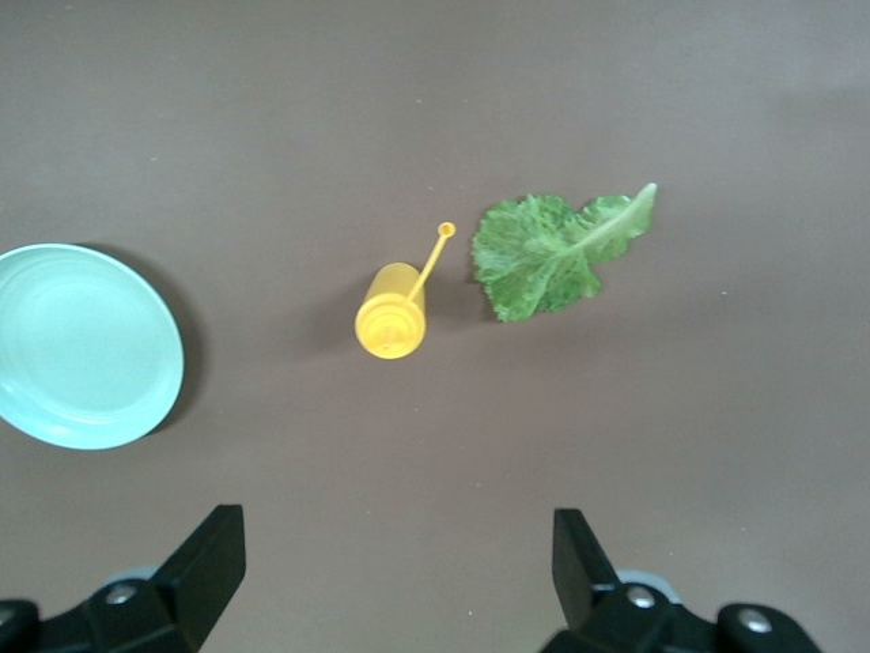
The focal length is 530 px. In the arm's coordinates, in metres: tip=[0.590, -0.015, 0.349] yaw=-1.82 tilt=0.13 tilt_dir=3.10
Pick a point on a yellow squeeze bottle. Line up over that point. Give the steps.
Yellow squeeze bottle: at (390, 316)
Where the gripper would land: (411, 344)
Gap right in the image ≈ -0.014 m
Gap up in the image ≈ 0.020 m
Image right, in the arm's axes = (cos(yaw), sin(yaw)) = (cos(-1.82), sin(-1.82)) = (-0.247, -0.969)
Image up, in the arm's axes = (-sin(yaw), cos(yaw)) = (0.969, -0.247)
Move = gap right * image right + gap up * image up = -0.014 * (-0.247, -0.969) + 0.020 * (0.969, -0.247) = (0.023, 0.009) m
New position = tip + move = (0.590, -0.015) + (0.023, 0.009) = (0.613, -0.006) m
Length of the move = sqrt(0.023^2 + 0.009^2) = 0.025 m
Lined up to begin with (within 0.02 m)? 0.025 >= 0.02, so no
